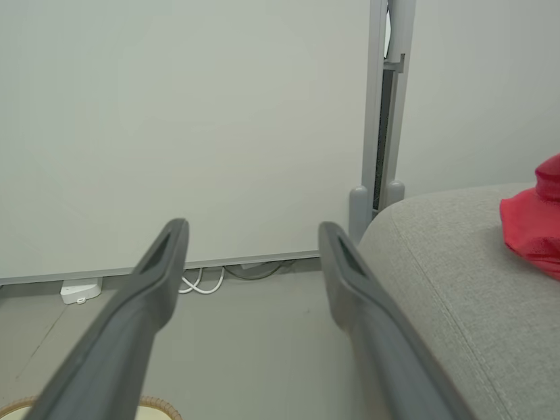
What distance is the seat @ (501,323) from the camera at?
It's 26.1 cm away.
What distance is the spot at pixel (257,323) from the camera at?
It's 72.1 cm away.
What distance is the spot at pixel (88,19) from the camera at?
It's 54.1 cm away.
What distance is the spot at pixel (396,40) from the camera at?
It's 60.9 cm away.
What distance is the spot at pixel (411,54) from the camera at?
It's 62.4 cm away.
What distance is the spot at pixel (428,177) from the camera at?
It's 75.2 cm away.
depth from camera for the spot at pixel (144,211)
Its depth is about 72.0 cm.
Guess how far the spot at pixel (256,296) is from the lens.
Estimated at 79.9 cm.
